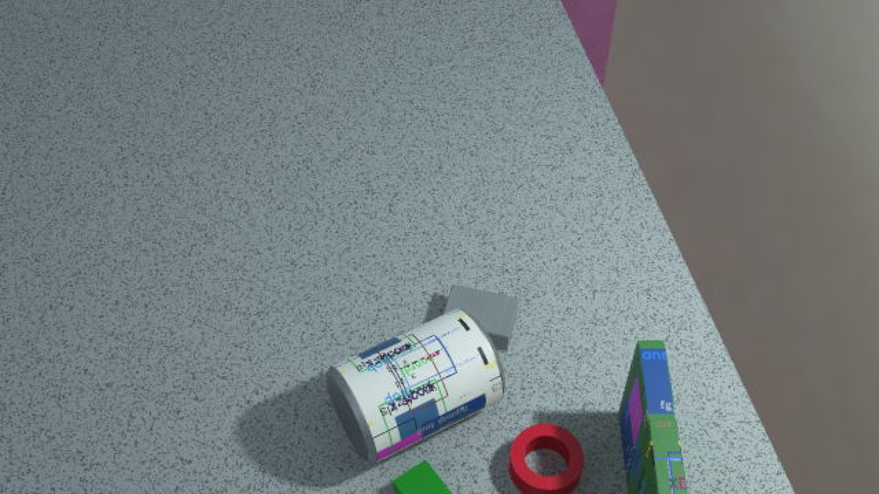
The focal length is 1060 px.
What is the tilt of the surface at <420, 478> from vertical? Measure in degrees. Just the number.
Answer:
90
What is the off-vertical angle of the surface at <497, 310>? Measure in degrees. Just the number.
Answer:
90
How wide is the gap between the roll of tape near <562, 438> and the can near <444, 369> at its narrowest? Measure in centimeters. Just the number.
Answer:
2.7
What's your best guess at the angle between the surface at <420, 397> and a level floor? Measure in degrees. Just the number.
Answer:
44
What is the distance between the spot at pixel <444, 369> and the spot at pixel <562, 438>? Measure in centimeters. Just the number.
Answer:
10.1
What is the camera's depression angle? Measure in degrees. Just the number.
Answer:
51
